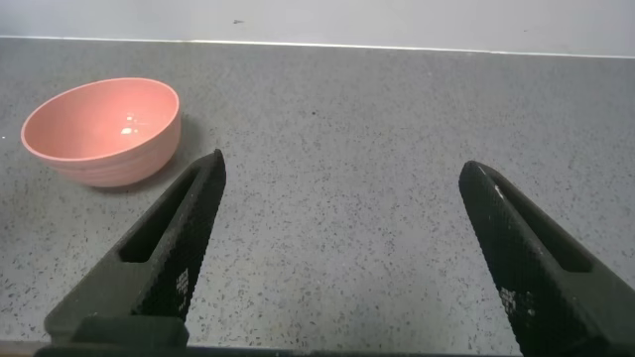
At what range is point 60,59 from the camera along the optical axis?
59.3 centimetres

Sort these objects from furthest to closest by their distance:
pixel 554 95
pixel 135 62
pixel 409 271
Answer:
pixel 135 62, pixel 554 95, pixel 409 271

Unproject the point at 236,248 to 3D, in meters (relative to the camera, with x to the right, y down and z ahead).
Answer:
(-0.075, 0.064, 0.309)

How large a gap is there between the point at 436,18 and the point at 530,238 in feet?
2.04

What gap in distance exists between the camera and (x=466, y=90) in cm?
52.1

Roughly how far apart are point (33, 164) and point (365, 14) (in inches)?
22.19

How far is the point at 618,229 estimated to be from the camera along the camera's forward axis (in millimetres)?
329

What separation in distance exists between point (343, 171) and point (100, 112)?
0.31m

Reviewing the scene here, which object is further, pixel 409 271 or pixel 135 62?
pixel 135 62

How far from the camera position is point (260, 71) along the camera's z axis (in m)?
0.56

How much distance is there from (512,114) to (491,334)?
1.144 ft

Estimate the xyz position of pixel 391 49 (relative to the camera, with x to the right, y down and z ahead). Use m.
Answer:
(0.150, -0.261, 0.629)

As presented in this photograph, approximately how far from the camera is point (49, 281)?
0.930 ft

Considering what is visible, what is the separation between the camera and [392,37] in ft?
2.03

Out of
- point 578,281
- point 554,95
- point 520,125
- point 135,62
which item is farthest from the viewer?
point 135,62

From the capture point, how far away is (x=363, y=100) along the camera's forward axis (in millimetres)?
496

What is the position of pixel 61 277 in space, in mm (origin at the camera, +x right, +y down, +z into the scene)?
(-228, 85, 286)

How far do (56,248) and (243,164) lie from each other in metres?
0.20

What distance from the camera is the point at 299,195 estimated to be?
0.36 metres

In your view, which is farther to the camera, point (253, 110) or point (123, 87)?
point (253, 110)

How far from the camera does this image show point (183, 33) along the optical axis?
63.3 cm

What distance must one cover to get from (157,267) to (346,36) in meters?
0.63
